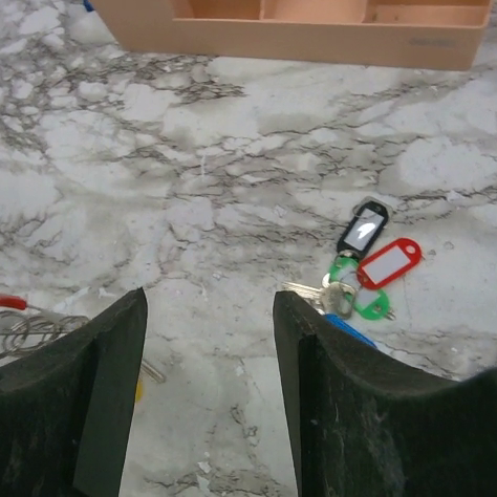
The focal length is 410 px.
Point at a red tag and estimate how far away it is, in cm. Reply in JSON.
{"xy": [386, 265], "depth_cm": 28.1}
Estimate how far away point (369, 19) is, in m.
0.33
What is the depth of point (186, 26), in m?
0.36
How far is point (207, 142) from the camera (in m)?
0.36
